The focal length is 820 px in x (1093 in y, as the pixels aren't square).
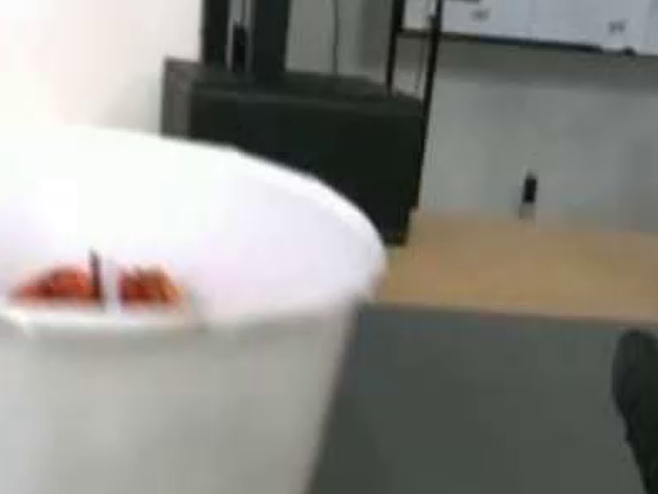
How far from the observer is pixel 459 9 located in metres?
2.951

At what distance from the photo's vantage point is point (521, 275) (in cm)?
70.1

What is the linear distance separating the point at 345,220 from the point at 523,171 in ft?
10.150

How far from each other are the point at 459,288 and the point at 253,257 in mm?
293

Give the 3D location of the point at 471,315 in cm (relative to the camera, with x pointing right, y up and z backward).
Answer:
(10.0, -3.7, -58.8)

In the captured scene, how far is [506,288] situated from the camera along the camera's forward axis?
0.659 metres

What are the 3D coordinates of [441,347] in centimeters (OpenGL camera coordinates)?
(7.1, -4.9, -53.1)

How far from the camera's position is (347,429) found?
41.7 cm

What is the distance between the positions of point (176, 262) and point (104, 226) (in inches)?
1.62

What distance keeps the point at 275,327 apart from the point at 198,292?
148 mm

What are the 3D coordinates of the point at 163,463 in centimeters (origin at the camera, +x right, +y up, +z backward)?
(-5.2, -5.1, -25.1)

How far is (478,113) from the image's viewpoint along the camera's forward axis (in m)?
3.243

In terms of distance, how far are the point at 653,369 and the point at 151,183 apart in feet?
1.054

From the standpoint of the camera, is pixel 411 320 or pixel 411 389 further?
pixel 411 320

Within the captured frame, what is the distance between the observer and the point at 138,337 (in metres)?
0.230

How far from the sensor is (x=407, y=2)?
9.529ft

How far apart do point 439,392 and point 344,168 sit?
0.804 ft

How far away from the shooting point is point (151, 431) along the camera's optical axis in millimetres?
244

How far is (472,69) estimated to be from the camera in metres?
3.203
